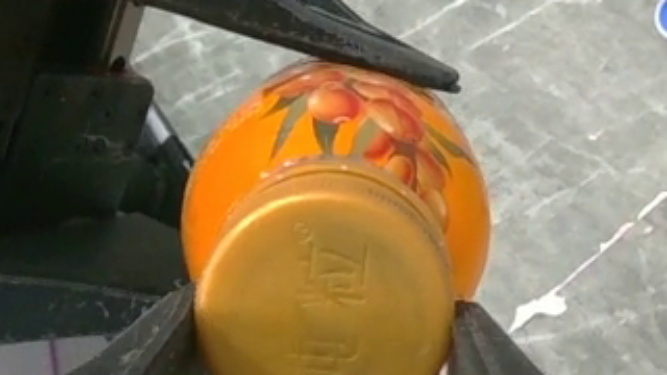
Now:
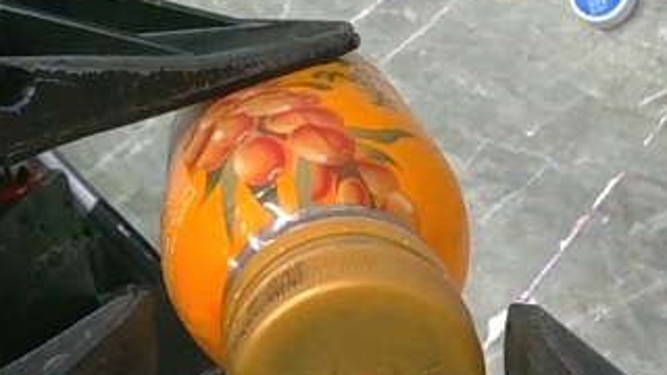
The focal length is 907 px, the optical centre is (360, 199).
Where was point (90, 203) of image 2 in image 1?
[162, 136]
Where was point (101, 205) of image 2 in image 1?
[172, 140]
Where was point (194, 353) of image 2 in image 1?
moved
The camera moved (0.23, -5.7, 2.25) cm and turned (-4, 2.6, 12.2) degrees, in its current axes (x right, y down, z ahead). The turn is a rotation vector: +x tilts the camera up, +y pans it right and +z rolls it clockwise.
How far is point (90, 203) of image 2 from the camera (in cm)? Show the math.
In image 1: (162, 136)
Lens distortion: small
With the camera's turn undone = (162, 136) rotated by (4, -2.6, -12.2) degrees = (102, 120)
Parallax in y = 120 − 203 = -83 px
Pixels from centre = 120 − 199 = -79 px
Depth = (focal length × move down − pixels from centre × move ahead) ÷ parallax = (907 × (-5.7) − (-79) × 2.25) ÷ (-83) = (-5169.9 − (-177.75)) ÷ (-83) = -4992.15 ÷ (-83) = 60.1 cm
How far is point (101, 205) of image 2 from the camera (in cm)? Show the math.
In image 1: (172, 140)
Lens distortion: small
With the camera's turn undone = (172, 140) rotated by (4, -2.6, -12.2) degrees = (113, 122)
Parallax in y = 122 − 205 = -83 px
Pixels from centre = 122 − 199 = -77 px
Depth = (focal length × move down − pixels from centre × move ahead) ÷ parallax = (907 × (-5.7) − (-77) × 2.25) ÷ (-83) = (-5169.9 − (-173.25)) ÷ (-83) = -4996.65 ÷ (-83) = 60.2 cm
